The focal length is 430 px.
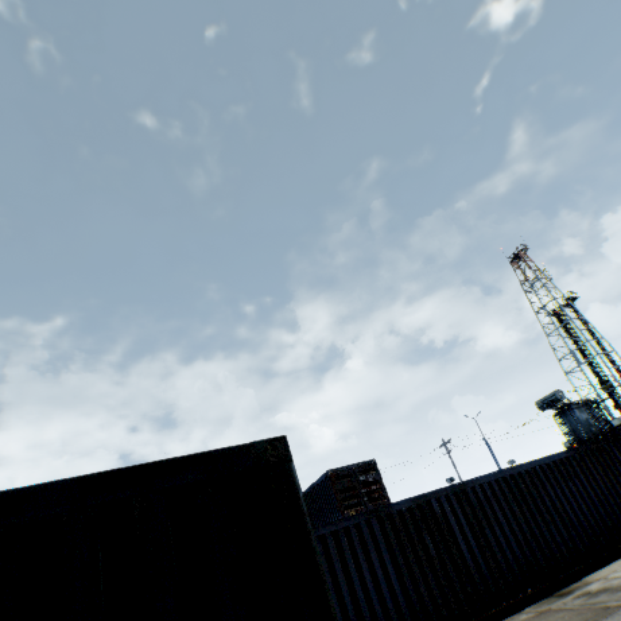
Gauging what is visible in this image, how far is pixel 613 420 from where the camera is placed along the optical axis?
5151 centimetres

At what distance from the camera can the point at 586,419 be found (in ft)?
88.0

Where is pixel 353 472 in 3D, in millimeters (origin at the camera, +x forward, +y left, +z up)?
(19771, -2014, -7771)

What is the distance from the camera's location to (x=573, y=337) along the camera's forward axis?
64.0 meters

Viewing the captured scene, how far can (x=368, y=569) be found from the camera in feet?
29.6

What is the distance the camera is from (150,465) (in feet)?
8.64

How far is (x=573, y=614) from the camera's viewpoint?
775 cm

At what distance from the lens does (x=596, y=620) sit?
23.0 feet

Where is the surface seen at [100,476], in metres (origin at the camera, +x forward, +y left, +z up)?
(2.51, 1.25, -1.00)

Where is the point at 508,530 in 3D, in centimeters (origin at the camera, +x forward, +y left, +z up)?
(1061, -507, -572)

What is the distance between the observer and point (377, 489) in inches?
771

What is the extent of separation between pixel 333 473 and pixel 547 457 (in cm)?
975

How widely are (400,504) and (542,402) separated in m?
21.9

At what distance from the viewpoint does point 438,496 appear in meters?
10.5
